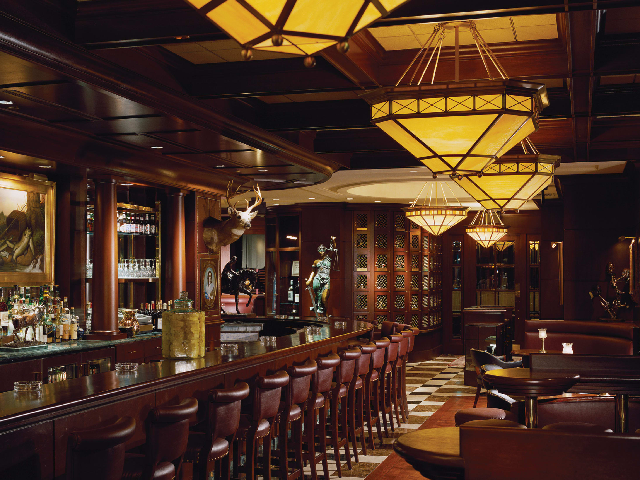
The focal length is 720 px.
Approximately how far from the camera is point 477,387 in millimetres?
9232

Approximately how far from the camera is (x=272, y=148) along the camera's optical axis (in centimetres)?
709

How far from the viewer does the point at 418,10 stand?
3.82m

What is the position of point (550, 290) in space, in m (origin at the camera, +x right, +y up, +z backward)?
(4.21, -0.92, -13.30)

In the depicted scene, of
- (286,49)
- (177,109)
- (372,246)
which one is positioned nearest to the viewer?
(286,49)

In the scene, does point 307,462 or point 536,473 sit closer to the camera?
point 536,473

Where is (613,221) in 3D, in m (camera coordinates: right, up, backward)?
(4.58, 0.28, -11.42)

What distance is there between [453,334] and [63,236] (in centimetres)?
1069

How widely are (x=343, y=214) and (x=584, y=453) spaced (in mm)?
12106

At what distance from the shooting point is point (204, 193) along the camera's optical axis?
30.6 feet

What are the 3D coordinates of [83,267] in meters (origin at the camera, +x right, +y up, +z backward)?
(-2.48, -0.28, -7.47)

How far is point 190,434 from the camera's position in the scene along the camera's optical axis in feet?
13.3

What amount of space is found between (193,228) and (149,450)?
6.12 meters

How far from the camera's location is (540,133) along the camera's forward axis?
27.4 ft

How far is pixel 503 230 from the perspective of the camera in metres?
12.6

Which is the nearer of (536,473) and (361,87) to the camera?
(536,473)

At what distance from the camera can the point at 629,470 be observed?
8.78 ft

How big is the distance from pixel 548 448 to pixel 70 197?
19.7 ft

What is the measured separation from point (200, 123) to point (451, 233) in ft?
37.0

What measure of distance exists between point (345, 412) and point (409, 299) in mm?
8570

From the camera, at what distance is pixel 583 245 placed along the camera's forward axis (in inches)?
453

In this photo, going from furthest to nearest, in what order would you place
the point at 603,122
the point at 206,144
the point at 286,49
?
the point at 603,122 > the point at 206,144 > the point at 286,49

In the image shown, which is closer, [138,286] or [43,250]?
[43,250]
